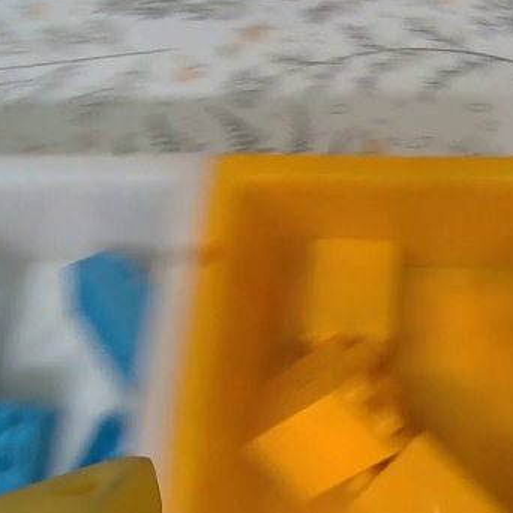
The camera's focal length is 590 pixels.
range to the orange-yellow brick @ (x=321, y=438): 18.9 centimeters
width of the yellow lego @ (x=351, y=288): 3.4 centimeters
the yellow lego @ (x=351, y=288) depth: 21.4 centimeters
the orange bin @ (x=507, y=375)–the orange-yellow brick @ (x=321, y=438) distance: 8.2 centimeters
